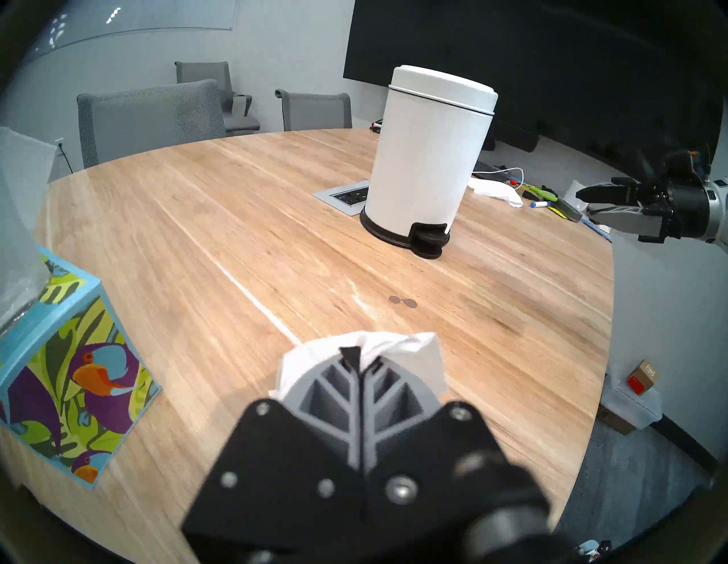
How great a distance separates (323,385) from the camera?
90 mm

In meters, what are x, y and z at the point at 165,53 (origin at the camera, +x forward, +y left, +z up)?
(1.618, 1.482, 1.710)

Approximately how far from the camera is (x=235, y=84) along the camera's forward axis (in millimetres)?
2159

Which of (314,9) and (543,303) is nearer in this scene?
(543,303)

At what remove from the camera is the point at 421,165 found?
0.406m

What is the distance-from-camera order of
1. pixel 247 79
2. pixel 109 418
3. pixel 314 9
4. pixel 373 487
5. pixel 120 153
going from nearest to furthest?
pixel 373 487 < pixel 109 418 < pixel 120 153 < pixel 314 9 < pixel 247 79

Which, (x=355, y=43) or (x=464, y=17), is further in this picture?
(x=355, y=43)

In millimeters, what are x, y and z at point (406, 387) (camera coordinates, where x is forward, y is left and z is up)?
(90, -15, -36)

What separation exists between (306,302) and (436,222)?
264 millimetres

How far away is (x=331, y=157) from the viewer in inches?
32.87

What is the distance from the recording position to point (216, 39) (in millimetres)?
1835

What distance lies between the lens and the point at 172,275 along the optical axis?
0.330m

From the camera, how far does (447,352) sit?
0.321m

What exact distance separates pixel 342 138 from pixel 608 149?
98.7cm

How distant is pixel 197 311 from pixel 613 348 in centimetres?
161.2

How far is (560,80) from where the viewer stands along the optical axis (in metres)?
0.803

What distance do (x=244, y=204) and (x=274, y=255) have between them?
0.578 ft
